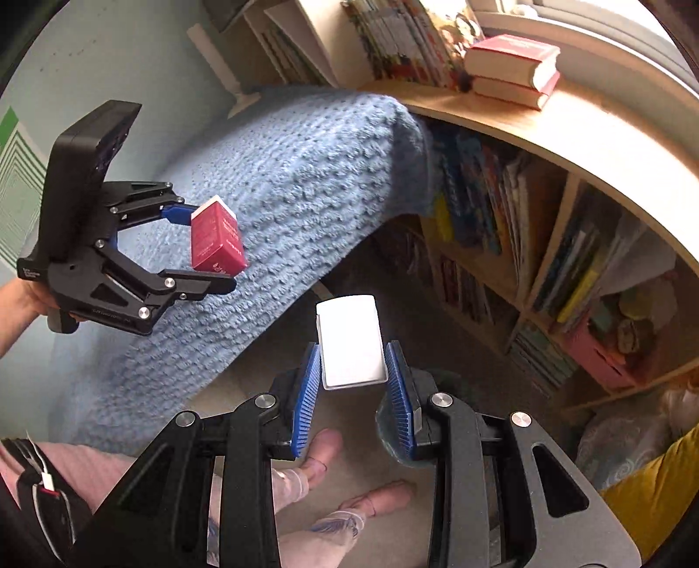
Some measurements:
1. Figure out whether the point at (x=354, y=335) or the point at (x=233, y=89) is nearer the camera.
the point at (x=354, y=335)
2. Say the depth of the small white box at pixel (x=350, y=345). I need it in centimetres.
12.2 cm
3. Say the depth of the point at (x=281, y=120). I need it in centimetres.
38.8 cm
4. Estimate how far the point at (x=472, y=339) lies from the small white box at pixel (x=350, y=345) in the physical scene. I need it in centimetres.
83.0 cm
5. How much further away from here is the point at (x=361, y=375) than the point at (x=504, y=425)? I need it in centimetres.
5.0 cm
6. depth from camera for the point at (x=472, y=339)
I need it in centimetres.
83.0 cm
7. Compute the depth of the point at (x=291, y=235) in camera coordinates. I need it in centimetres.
33.6 cm
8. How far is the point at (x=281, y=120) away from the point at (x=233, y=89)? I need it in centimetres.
45.9 cm
